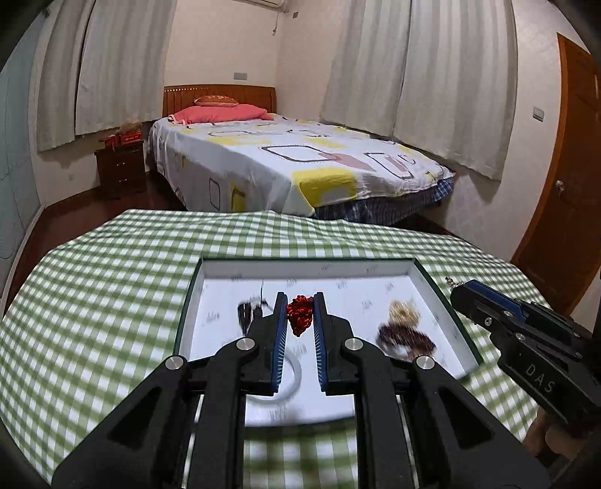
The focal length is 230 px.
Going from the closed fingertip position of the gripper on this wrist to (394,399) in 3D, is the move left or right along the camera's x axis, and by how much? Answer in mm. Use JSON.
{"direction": "right", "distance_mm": 26}

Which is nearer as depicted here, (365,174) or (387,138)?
(365,174)

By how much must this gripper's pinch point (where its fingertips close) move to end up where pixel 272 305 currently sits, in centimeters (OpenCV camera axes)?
(-3.4, 4.1, 14.3)

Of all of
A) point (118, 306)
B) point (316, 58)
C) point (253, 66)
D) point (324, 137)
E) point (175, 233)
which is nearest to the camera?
point (118, 306)

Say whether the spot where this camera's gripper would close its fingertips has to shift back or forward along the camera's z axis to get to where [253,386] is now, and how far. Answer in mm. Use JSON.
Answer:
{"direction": "back", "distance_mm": 67}

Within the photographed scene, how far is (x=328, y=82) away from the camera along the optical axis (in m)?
1.835

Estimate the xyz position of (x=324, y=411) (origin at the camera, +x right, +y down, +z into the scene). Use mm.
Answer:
(22, 154, 170)

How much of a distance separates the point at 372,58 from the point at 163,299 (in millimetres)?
2033

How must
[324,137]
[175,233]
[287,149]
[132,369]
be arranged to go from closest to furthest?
[132,369]
[175,233]
[287,149]
[324,137]

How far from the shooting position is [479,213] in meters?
1.264

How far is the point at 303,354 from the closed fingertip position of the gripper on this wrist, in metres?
0.123

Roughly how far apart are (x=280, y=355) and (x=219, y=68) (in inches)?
105.89

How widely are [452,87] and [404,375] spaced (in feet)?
5.650

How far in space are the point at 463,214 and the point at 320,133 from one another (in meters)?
1.153

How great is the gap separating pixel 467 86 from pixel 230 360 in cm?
175.8

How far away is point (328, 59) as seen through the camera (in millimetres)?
1725

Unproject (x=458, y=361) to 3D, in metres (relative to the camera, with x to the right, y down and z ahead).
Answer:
(0.198, 0.149, 0.212)

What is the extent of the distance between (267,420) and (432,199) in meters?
1.397

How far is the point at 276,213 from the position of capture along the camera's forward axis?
531 mm

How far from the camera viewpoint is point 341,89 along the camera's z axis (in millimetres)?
1682

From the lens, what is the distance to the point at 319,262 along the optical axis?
31.4cm

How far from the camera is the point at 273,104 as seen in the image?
7.956 feet

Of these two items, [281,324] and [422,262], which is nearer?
[281,324]

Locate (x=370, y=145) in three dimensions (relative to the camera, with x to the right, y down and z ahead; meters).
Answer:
(0.400, -0.555, 1.202)

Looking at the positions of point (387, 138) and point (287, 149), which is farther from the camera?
point (387, 138)

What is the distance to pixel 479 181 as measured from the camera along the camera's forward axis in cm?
119.2

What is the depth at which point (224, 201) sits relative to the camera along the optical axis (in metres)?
0.730
